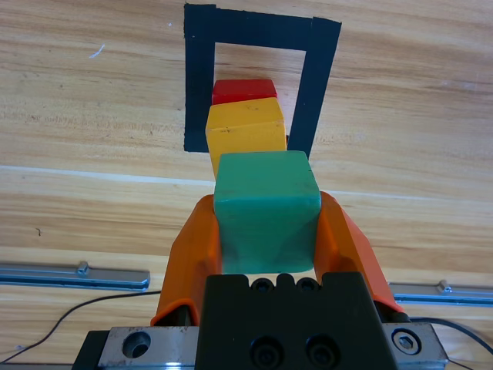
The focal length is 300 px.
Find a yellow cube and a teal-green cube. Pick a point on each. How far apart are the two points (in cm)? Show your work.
Yellow cube: pixel (249, 125), depth: about 15.1 cm
Teal-green cube: pixel (266, 193), depth: about 11.6 cm
Gap across the image: about 3.4 cm
Depth gap = 15.1 - 11.6 = 3.5 cm
Straight-line distance = sqrt(gap across the image^2 + depth gap^2) = sqrt(3.4^2 + 3.5^2) = 4.9 cm
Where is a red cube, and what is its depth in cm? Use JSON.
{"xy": [228, 90], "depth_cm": 19.1}
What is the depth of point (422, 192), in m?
0.272
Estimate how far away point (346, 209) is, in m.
0.280
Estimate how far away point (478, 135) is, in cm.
24.4
